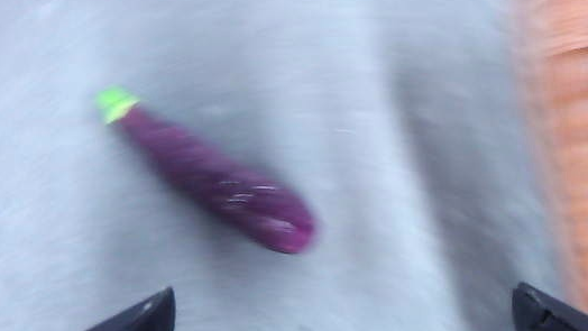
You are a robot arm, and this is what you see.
end effector lateral offset to the purple eggplant near column 256, row 204 = 56 millimetres to the left
forward end effector travel left to the purple eggplant near column 256, row 204 = 179 millimetres
